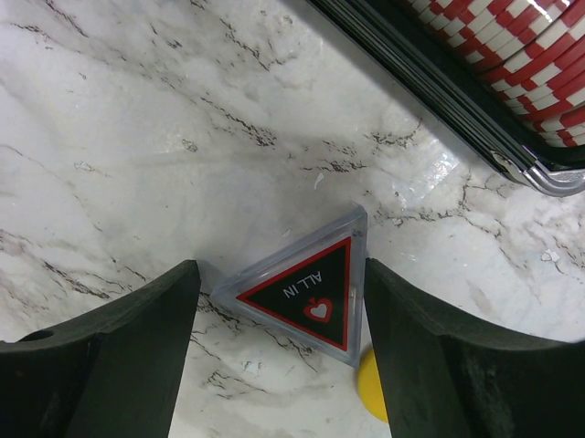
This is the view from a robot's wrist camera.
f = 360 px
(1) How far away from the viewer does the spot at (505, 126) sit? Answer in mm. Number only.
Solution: 100
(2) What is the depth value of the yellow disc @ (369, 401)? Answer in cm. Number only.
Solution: 16.9
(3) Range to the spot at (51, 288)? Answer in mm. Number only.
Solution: 158
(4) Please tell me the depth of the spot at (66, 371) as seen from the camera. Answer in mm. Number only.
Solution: 63
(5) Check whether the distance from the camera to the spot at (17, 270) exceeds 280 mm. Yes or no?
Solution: no
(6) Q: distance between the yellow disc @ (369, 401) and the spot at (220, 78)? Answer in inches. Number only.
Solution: 6.1
